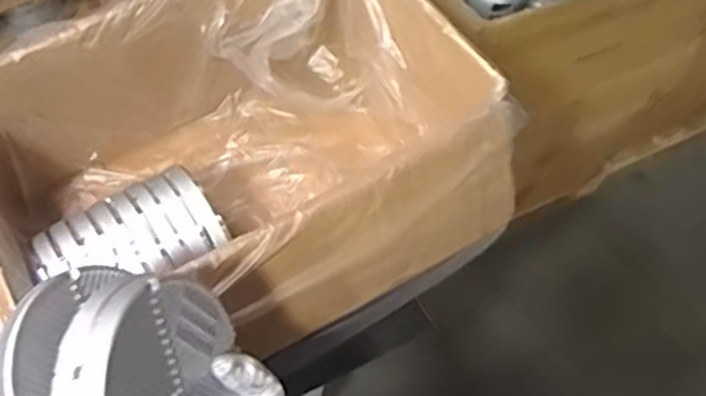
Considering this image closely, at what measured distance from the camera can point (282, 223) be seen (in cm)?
56.4

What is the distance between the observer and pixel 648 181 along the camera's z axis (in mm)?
1807

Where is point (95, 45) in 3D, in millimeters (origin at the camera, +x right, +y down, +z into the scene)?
(-240, -143, 646)

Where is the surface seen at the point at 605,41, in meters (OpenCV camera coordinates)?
(0.348, -0.221, 1.095)

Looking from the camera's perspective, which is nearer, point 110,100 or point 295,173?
point 110,100

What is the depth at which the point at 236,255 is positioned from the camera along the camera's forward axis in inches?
21.59

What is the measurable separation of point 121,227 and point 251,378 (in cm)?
24.8

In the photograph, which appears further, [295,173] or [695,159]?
[695,159]

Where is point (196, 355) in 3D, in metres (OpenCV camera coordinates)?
(-0.098, 0.098, 0.438)

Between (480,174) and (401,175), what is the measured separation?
86 millimetres

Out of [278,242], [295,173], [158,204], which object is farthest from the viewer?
[295,173]

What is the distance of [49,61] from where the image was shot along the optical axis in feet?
2.06

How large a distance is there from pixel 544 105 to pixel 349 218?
632mm

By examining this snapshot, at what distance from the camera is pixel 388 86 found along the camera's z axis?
79.8 centimetres

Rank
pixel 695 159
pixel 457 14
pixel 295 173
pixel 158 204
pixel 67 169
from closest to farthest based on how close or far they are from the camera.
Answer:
pixel 158 204 → pixel 67 169 → pixel 295 173 → pixel 457 14 → pixel 695 159

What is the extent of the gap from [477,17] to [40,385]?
2.369 ft

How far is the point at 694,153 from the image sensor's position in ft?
5.98

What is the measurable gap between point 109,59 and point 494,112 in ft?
1.17

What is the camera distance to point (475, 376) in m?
1.72

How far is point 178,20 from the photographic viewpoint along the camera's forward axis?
685mm

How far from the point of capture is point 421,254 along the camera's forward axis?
65.7 cm

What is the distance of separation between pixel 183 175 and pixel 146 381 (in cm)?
30.8

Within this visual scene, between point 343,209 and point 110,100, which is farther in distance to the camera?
point 110,100
